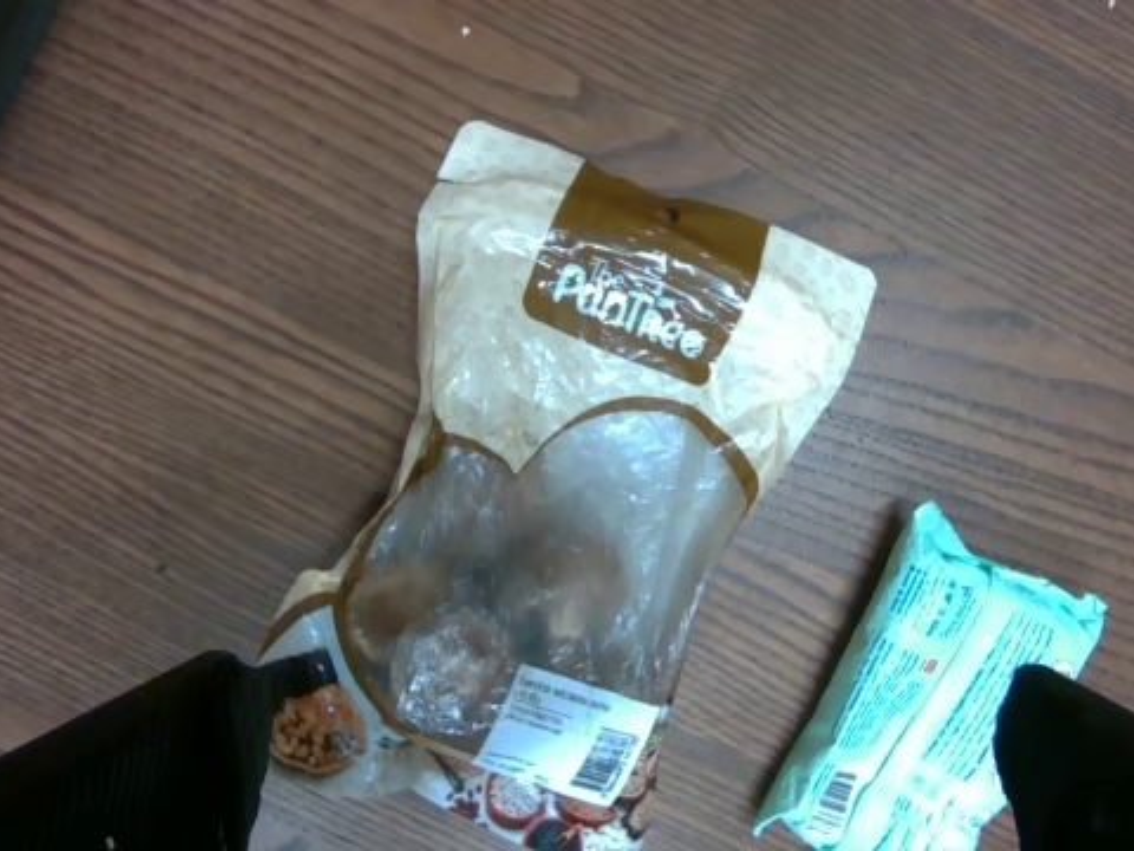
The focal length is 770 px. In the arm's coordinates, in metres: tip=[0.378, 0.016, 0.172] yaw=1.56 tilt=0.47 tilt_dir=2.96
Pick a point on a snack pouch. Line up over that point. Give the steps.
Snack pouch: pixel (575, 473)
Spot straight below the gripper: (582, 538)
Offset right in the image ≈ -0.002 m
Offset up in the image ≈ 0.020 m
Image right, in the arm's axes = (cos(yaw), sin(yaw)) = (cos(1.56), sin(1.56)) = (0.011, 1.000)
Image up, in the arm's axes = (-sin(yaw), cos(yaw)) = (-1.000, 0.011)
Move = offset right * image right + offset up * image up = -0.002 * (0.011, 1.000) + 0.020 * (-1.000, 0.011) = (-0.020, -0.002) m
Target = tip + move = (0.378, 0.016) + (-0.020, -0.002) = (0.358, 0.014) m
Length of the move = sqrt((-0.020)^2 + (-0.002)^2) = 0.02010 m
Lined up already (within 0.02 m)? 0.02010 >= 0.02, so no
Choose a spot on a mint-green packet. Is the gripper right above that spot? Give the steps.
Mint-green packet: pixel (934, 686)
Spot straight below the gripper: (582, 538)
Offset right in the image ≈ 0.120 m
Offset up in the image ≈ -0.051 m
Image right, in the arm's axes = (cos(yaw), sin(yaw)) = (cos(1.56), sin(1.56)) = (0.011, 1.000)
Image up, in the arm's axes = (-sin(yaw), cos(yaw)) = (-1.000, 0.011)
Move = offset right * image right + offset up * image up = 0.120 * (0.011, 1.000) + (-0.051) * (-1.000, 0.011) = (0.052, 0.119) m
Target = tip + move = (0.378, 0.016) + (0.052, 0.119) = (0.430, 0.135) m
Length of the move = sqrt(0.052^2 + 0.119^2) = 0.130 m
Lined up (within 0.02 m)? 0.130 >= 0.02, so no
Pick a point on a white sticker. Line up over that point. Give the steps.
White sticker: pixel (575, 745)
Spot straight below the gripper: (582, 538)
Offset right in the image ≈ -0.001 m
Offset up in the image ≈ -0.064 m
Image right, in the arm's axes = (cos(yaw), sin(yaw)) = (cos(1.56), sin(1.56)) = (0.011, 1.000)
Image up, in the arm's axes = (-sin(yaw), cos(yaw)) = (-1.000, 0.011)
Move = offset right * image right + offset up * image up = -0.001 * (0.011, 1.000) + (-0.064) * (-1.000, 0.011) = (0.064, -0.002) m
Target = tip + move = (0.378, 0.016) + (0.064, -0.002) = (0.442, 0.014) m
Length of the move = sqrt(0.064^2 + (-0.002)^2) = 0.064 m
Lined up already (within 0.02 m)? 0.064 >= 0.02, so no
